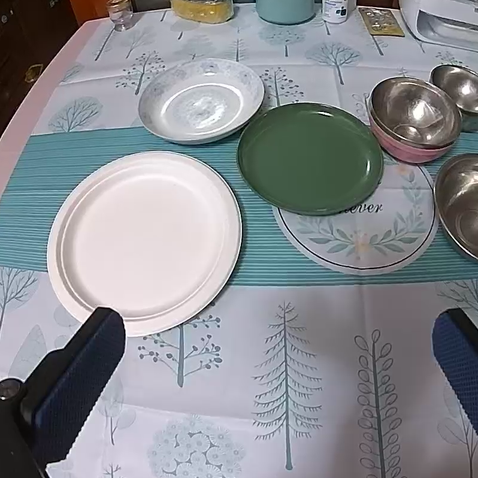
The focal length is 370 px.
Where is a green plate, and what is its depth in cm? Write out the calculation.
Position in the image: (308, 159)
Endpoints: (237, 159), (382, 159)
Apparent size = 382 − 237 = 145 px
Physical size ≈ 17.4 cm
Depth = focal length × physical size / apparent size = 370 × 17.4 / 145 = 44.4 cm
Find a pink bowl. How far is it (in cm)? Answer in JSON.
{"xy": [402, 151], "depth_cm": 40.9}
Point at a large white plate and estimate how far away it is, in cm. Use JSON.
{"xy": [145, 240], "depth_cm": 38.9}
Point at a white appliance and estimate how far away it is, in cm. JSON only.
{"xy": [475, 13], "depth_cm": 52.2}
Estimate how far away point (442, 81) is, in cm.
47.6
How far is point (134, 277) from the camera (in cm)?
36.6
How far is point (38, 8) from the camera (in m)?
1.349
